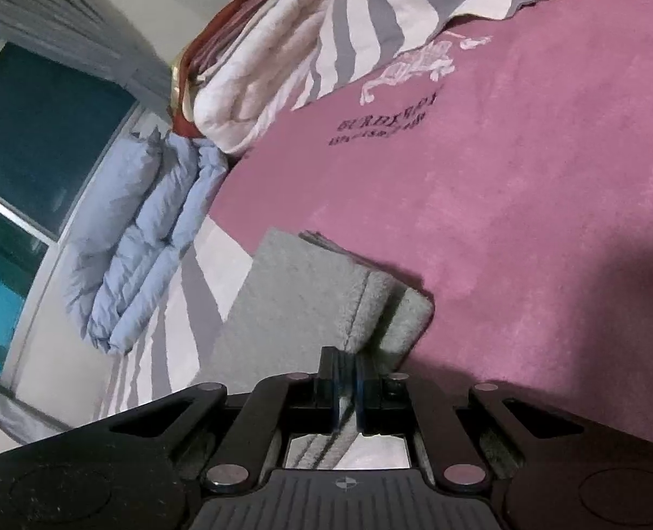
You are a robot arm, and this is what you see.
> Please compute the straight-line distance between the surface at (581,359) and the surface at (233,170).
808 mm
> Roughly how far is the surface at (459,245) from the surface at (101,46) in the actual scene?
1861 mm
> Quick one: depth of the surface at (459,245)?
163 mm
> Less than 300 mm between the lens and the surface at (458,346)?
yes
